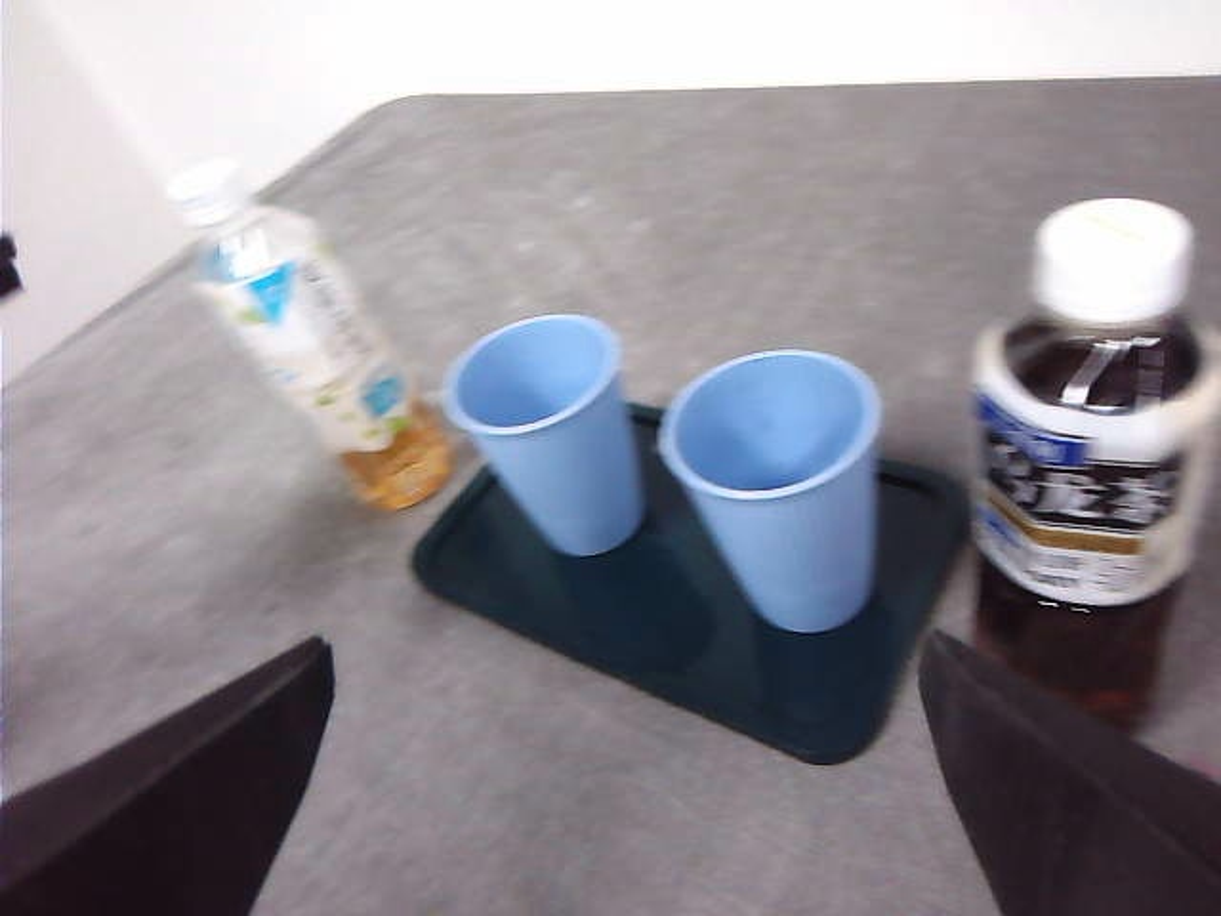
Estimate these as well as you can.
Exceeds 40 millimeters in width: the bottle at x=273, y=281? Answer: yep
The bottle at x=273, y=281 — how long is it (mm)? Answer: around 204 millimeters
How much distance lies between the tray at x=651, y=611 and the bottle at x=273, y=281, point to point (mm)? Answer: around 230 millimeters
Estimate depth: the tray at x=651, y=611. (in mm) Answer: around 404 millimeters
